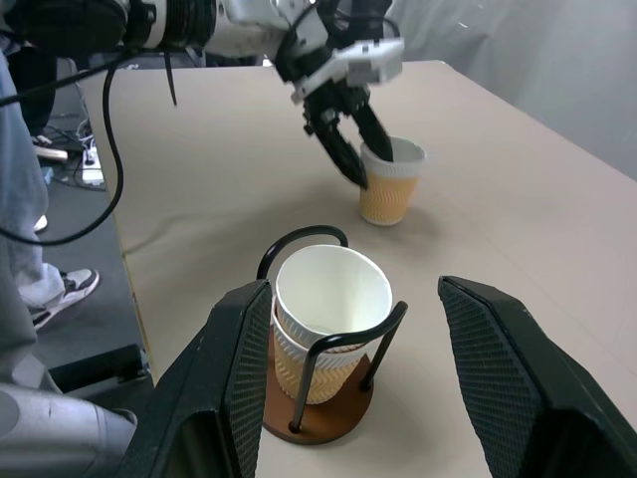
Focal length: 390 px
Question: From the camera's point of view, is the spot at pixel (474, 203) or the spot at pixel (208, 345) farther away?
Answer: the spot at pixel (474, 203)

Question: Estimate depth: the spot at pixel (503, 387).
Answer: Its depth is about 7 cm.

Question: How far away does the spot at pixel (194, 281) sit from the point where this was shot?
Answer: 36 cm.

